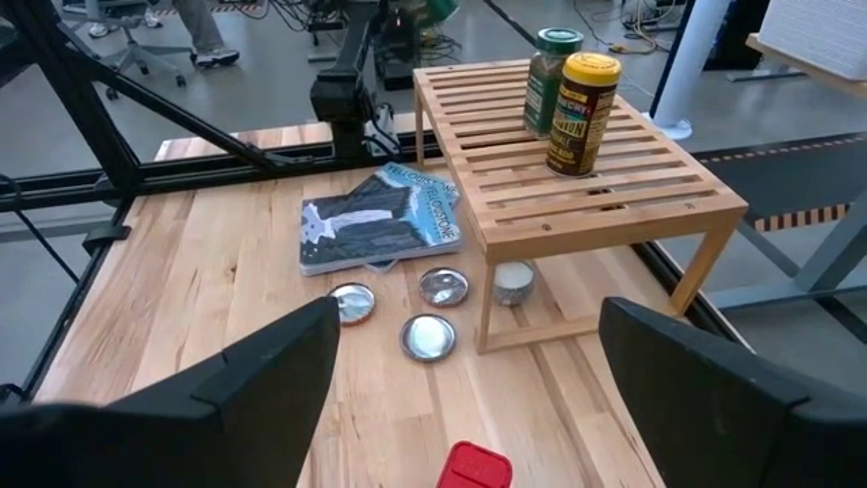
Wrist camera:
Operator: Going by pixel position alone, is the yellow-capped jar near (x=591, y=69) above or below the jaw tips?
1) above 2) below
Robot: 1)
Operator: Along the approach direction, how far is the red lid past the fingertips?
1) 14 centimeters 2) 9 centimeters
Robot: 1)
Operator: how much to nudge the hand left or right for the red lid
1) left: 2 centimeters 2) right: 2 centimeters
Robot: 2)
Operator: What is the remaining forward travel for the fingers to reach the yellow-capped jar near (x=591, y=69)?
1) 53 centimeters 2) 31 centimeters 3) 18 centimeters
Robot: 2)
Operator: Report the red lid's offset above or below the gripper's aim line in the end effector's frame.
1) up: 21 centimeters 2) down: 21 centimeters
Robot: 2)
